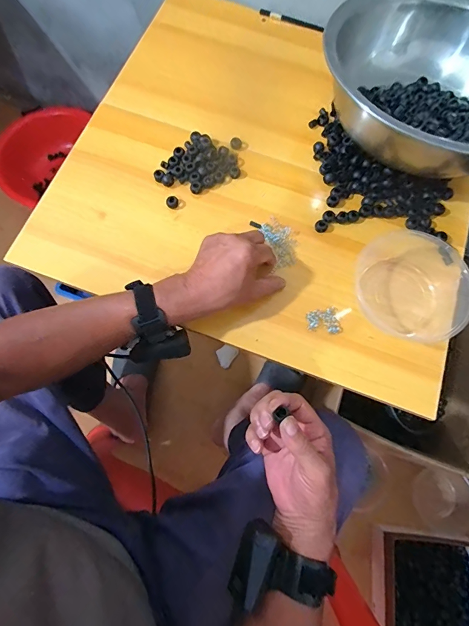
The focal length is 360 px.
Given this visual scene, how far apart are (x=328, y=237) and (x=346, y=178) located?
0.311 feet

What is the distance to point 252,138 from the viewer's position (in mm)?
537

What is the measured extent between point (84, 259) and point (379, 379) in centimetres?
41.0

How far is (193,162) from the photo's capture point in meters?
0.503

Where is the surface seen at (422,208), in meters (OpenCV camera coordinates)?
(0.267, -0.149, 0.504)

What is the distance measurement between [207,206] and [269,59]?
0.932 ft

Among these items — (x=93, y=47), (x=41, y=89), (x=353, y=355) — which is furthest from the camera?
(x=41, y=89)

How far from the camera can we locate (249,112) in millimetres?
540

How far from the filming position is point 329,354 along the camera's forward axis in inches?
17.84

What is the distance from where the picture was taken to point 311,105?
0.546 m

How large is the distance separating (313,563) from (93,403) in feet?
1.596

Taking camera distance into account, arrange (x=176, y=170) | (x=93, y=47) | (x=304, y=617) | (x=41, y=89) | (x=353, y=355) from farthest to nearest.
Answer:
(x=41, y=89) > (x=93, y=47) > (x=176, y=170) > (x=353, y=355) > (x=304, y=617)

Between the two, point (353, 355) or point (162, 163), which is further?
point (162, 163)

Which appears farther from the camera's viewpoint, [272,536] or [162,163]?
[162,163]

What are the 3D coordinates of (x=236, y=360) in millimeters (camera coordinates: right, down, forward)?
(4, 121, 923)

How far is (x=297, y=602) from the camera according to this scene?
0.341 meters

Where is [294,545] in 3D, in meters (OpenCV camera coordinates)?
(0.059, 0.230, 0.362)

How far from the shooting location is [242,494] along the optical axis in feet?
1.376

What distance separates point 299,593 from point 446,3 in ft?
2.348

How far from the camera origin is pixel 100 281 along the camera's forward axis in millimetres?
464

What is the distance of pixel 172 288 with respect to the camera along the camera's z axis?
40.0 centimetres

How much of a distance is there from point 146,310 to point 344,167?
352mm

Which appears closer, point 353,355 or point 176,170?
point 353,355
